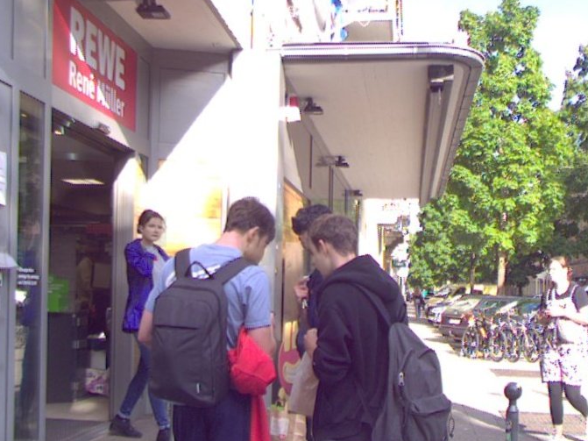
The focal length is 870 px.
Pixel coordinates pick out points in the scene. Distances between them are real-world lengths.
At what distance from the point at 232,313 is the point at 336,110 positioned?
7816mm

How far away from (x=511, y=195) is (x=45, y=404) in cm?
3040

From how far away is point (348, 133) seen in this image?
41.5 ft

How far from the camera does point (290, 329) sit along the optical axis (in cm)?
345

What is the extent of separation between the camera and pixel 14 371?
524 centimetres

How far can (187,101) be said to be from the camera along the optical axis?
8.26 metres

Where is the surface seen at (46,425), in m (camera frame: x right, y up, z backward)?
(-1.67, -1.34, -5.82)

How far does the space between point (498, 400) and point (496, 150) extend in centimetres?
2414

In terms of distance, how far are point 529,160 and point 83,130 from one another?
87.6 ft

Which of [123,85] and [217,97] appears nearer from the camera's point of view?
[123,85]

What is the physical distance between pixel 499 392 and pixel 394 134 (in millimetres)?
3816

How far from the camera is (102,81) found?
686cm

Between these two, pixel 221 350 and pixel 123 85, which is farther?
pixel 123 85

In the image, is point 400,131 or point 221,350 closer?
point 221,350

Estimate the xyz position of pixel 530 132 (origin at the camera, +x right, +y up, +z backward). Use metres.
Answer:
(8.87, 3.11, -32.89)

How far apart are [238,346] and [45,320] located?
9.03 feet

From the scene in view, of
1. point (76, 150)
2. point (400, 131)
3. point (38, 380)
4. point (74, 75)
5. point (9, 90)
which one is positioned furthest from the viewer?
point (400, 131)

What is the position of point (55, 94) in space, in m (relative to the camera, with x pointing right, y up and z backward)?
(-1.60, 0.81, -5.96)

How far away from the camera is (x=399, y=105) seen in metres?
10.8

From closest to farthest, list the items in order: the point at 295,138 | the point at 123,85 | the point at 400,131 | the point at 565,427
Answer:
the point at 123,85
the point at 565,427
the point at 295,138
the point at 400,131

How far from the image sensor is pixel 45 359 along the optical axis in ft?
18.7

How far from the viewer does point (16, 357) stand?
5238 millimetres

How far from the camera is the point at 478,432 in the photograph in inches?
324
